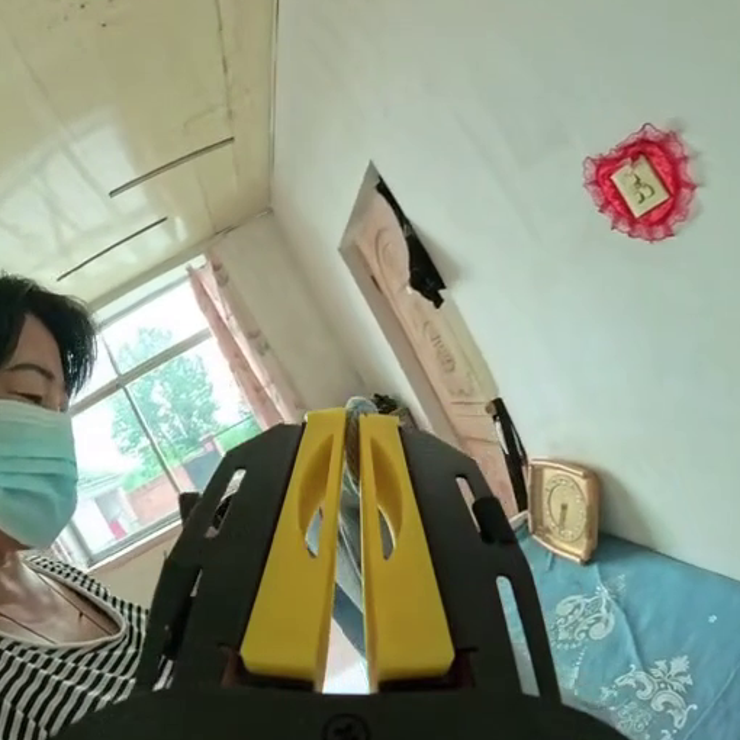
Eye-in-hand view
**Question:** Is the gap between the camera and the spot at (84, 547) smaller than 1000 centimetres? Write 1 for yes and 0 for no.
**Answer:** 1

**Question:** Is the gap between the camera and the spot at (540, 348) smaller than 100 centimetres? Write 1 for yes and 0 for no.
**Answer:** 0

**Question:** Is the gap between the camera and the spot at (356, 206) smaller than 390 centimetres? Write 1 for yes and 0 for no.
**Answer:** 1

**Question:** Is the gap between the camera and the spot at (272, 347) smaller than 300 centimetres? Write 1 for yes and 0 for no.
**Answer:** 0

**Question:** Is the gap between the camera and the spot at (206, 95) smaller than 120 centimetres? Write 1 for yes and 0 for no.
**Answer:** 0

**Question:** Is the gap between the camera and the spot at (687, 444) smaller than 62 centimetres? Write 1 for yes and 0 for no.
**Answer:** 0

